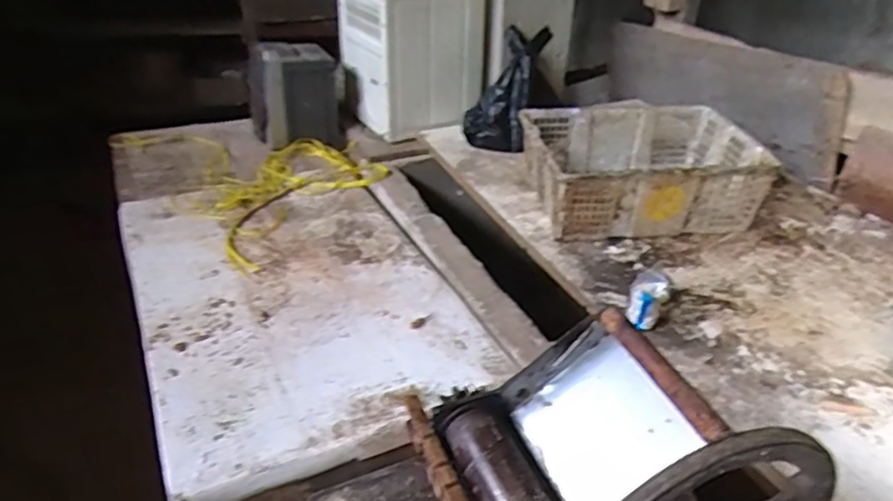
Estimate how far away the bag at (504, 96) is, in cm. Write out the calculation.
Edge pixels: (547, 26), (487, 150)
Actual size ≈ 36.5 cm
Apparent size = √((547 − 487)² + (150 − 26)²) = 138 px
Focal length ≈ 640 px
Depth = focal length × actual size ÷ apparent size = 640 × 36.5 ÷ 138 = 169.3 cm
